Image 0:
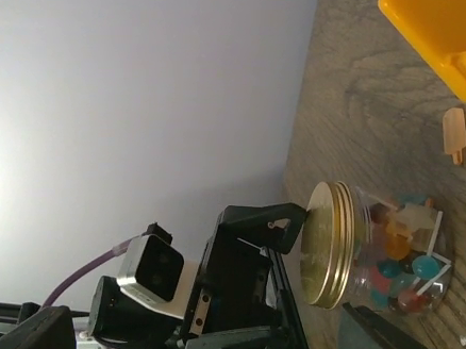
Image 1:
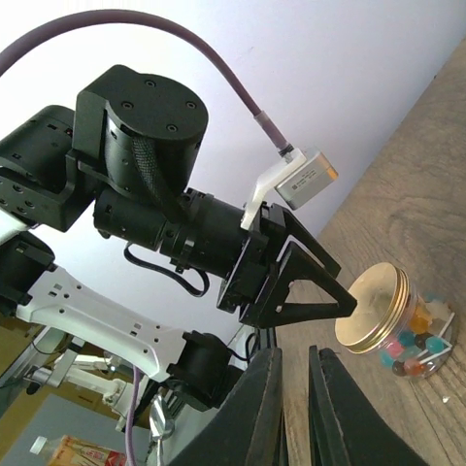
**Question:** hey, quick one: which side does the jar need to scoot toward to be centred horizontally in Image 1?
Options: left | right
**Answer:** left

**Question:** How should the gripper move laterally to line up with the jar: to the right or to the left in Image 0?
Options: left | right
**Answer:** right

